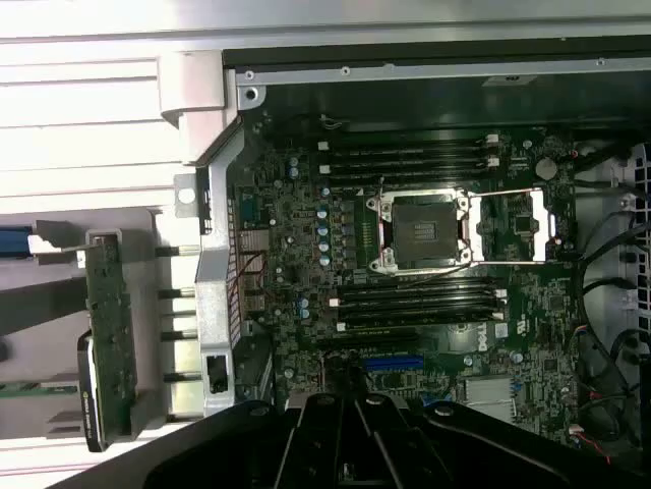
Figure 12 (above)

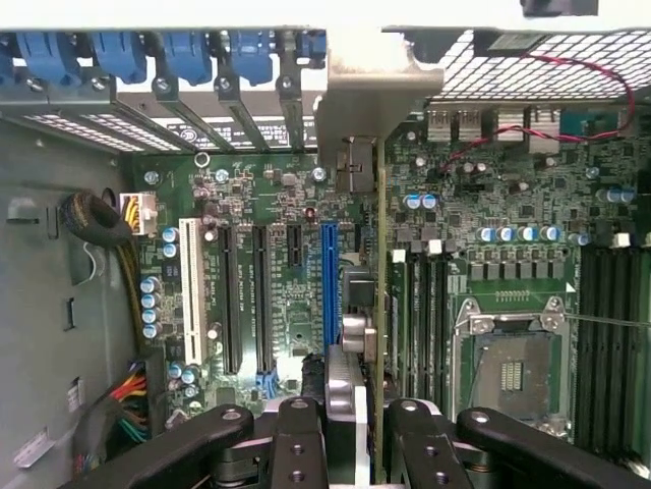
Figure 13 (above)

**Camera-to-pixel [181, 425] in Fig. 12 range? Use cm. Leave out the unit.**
37.9

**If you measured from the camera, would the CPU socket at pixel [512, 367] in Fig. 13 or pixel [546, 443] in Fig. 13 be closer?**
pixel [546, 443] in Fig. 13

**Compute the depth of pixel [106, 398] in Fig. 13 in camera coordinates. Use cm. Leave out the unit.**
19.7

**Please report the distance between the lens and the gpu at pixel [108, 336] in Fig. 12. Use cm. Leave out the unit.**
30.9

